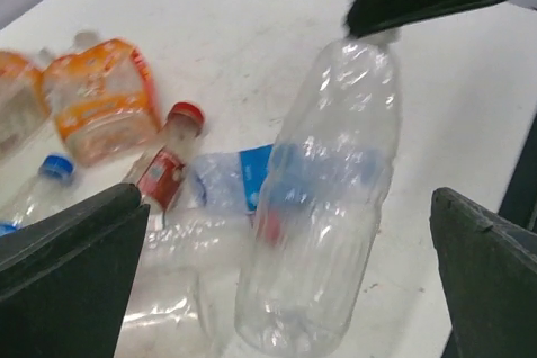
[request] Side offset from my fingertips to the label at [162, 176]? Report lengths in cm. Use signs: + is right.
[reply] -13
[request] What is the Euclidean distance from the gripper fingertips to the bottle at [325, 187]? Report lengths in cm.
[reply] 11
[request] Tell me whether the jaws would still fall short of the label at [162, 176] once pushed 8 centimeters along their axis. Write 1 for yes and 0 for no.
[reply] 1
